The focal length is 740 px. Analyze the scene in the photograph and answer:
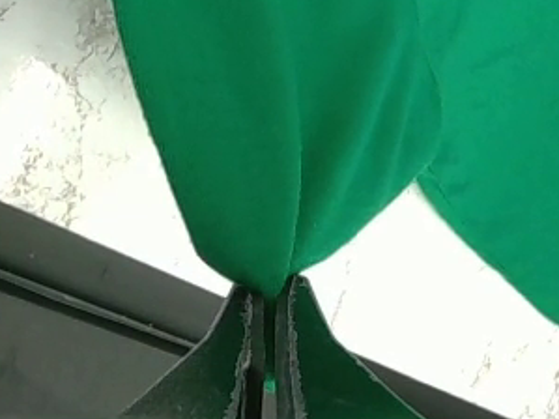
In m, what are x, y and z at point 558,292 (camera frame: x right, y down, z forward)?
(0.184, 0.055, 0.483)

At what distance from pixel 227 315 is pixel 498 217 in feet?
1.09

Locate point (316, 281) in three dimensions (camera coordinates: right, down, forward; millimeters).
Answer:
(19, 36, 367)

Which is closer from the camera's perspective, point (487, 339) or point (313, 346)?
point (313, 346)

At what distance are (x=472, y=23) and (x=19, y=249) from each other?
0.23 metres

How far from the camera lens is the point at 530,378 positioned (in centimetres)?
50.9

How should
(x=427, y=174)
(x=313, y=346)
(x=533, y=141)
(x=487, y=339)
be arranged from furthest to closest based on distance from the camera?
(x=487, y=339) → (x=533, y=141) → (x=427, y=174) → (x=313, y=346)

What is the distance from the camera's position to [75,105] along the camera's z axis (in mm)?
270

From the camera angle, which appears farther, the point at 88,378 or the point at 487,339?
the point at 487,339

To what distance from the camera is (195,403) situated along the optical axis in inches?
3.35

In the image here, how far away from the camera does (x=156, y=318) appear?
0.33 meters

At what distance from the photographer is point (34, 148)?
0.27 metres

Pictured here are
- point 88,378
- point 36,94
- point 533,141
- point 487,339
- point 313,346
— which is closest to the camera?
point 313,346

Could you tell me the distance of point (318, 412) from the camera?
82 mm

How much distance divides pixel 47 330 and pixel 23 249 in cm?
3.7

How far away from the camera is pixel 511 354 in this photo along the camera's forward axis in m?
0.48

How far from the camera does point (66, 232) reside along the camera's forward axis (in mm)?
287

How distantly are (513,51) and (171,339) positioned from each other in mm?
226

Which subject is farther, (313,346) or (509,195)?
(509,195)

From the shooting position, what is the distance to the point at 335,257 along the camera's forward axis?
1.206ft

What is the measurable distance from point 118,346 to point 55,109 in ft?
0.36

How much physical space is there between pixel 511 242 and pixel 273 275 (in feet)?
1.03

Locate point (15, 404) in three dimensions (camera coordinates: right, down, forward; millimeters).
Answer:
(-108, 80, 298)
